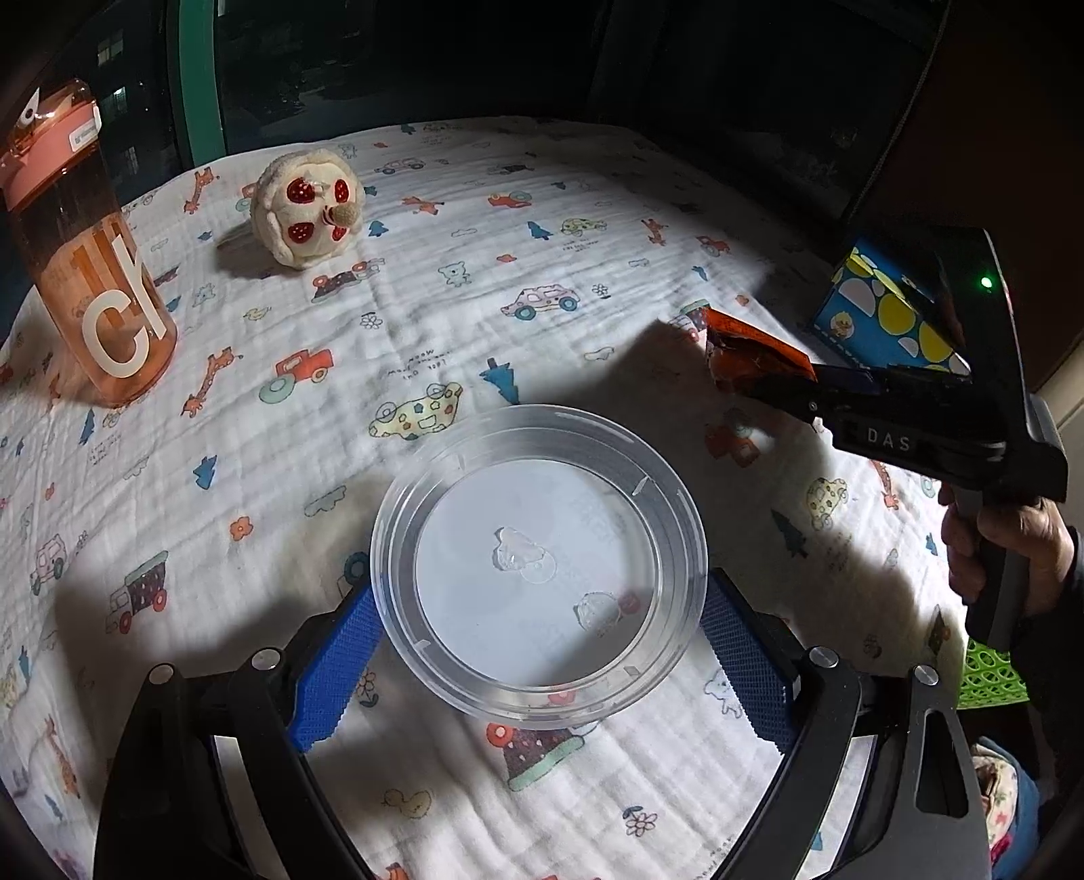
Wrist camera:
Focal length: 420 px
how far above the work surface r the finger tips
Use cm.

3.6 cm.

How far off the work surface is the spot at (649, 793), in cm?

0.0 cm.

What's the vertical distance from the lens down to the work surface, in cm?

16.5 cm.

